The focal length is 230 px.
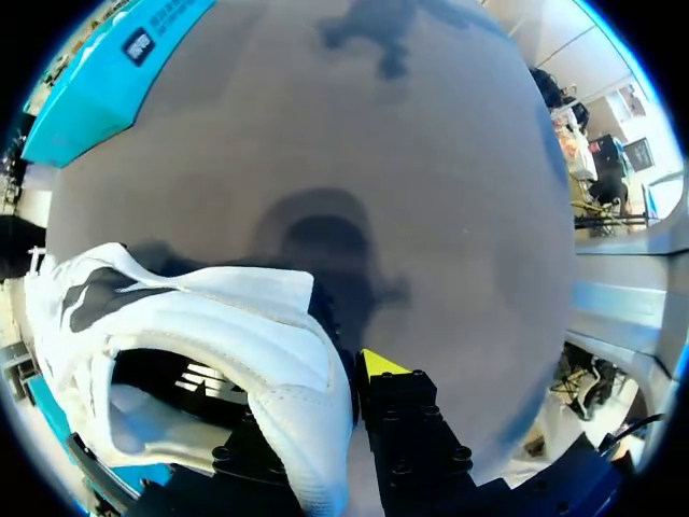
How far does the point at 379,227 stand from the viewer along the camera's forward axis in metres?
0.185

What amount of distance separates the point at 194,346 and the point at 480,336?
243 mm

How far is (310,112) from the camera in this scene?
0.177 m

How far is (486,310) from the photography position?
7.78 inches

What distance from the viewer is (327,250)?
0.182 m

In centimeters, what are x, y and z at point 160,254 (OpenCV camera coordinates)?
(-17.5, -0.9, 16.8)

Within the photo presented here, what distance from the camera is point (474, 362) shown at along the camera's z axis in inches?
7.83

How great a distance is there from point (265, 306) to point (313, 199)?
0.110 metres

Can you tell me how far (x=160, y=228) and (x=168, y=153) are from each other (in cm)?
8.2

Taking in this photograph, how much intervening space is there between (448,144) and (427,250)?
0.113m

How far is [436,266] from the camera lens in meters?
0.191

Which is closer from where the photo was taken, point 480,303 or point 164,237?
point 164,237

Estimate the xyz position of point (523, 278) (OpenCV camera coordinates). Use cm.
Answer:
(20.8, 1.7, 20.2)

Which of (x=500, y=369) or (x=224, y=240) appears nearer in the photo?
(x=224, y=240)

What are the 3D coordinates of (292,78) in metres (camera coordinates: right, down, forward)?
(-0.053, -0.192, 0.174)

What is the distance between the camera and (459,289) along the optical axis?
194 mm

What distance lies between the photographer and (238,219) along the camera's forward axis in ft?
0.575

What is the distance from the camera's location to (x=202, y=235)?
17.2 cm

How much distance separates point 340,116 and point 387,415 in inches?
8.68

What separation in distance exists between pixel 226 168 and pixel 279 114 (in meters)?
0.070
